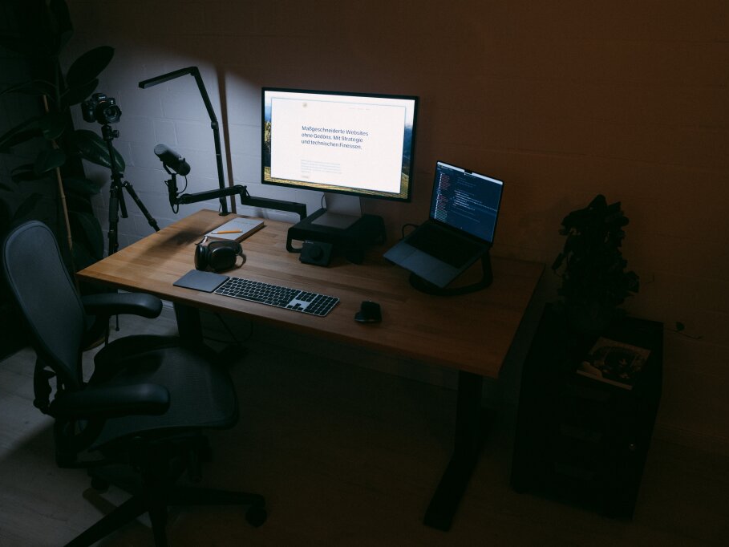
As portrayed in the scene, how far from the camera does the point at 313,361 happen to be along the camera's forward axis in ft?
9.70

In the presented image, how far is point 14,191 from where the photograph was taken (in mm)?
3194

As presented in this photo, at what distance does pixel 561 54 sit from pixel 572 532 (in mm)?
1686

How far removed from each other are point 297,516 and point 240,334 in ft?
4.19

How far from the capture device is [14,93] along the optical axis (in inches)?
117

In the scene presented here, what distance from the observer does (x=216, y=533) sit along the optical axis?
2.01 metres

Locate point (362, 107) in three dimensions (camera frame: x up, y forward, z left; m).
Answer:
(0.63, 2.17, 0.01)

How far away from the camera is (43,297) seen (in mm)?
1671

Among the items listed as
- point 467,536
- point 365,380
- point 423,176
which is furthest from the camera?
point 365,380

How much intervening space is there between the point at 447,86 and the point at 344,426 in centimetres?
149

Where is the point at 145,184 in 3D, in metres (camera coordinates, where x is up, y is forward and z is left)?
(0.47, 3.05, 1.17)

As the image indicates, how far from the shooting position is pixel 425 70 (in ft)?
7.24

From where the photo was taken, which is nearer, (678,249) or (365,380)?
(678,249)

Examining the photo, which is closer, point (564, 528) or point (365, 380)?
point (564, 528)

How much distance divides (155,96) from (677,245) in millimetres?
2417

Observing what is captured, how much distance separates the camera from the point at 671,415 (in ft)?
7.83

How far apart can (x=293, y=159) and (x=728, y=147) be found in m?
1.59

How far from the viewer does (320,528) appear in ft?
6.68

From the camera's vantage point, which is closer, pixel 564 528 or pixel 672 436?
pixel 564 528

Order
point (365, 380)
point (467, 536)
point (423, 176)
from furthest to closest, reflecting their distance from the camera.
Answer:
point (365, 380) → point (423, 176) → point (467, 536)

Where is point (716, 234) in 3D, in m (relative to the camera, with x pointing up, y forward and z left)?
(0.14, 2.02, -1.25)

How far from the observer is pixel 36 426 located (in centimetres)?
250

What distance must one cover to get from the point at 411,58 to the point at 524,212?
75 centimetres
